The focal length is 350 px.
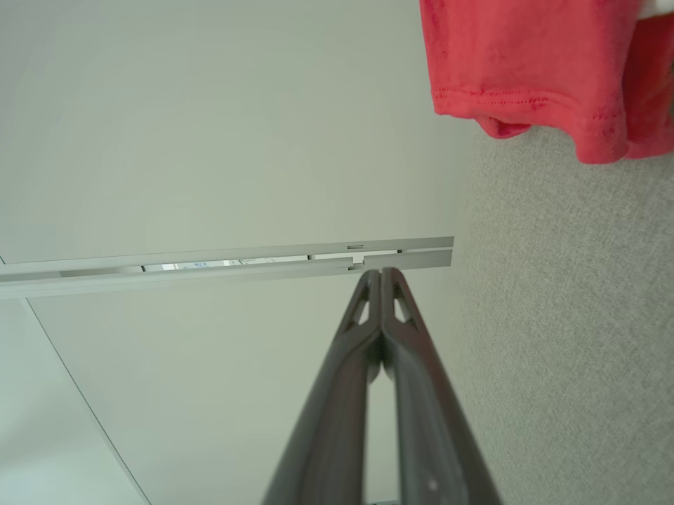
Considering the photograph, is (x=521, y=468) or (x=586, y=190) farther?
(x=521, y=468)

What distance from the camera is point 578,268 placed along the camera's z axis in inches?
7.16

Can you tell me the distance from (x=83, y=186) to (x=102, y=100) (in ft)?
0.614

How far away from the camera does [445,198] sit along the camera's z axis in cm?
70.8

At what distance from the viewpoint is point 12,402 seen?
103.3cm

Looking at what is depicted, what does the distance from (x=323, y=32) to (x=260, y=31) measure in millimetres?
105

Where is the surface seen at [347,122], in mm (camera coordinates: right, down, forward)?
(20, -243, 646)

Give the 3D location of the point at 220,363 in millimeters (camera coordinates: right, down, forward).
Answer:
(-311, 300, 968)

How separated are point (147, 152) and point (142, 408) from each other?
78.8 cm

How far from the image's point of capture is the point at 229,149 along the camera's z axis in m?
0.683

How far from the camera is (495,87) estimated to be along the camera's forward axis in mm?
176

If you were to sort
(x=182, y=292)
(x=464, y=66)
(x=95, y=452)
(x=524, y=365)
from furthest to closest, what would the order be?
(x=95, y=452), (x=182, y=292), (x=524, y=365), (x=464, y=66)

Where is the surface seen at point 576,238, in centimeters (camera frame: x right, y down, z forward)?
(13.5, -0.8, 18.4)

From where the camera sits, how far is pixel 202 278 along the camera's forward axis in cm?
83.0

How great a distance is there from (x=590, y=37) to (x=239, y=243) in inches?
29.34

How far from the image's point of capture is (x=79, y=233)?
789mm

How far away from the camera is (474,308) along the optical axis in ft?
1.172

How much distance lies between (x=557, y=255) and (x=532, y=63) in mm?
115

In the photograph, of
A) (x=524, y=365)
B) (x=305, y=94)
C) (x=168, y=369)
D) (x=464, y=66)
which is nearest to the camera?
(x=464, y=66)

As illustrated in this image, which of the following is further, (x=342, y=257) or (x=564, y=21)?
(x=342, y=257)

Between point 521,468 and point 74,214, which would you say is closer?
point 521,468

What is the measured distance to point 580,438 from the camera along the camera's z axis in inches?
7.28

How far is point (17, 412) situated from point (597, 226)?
57.91 inches
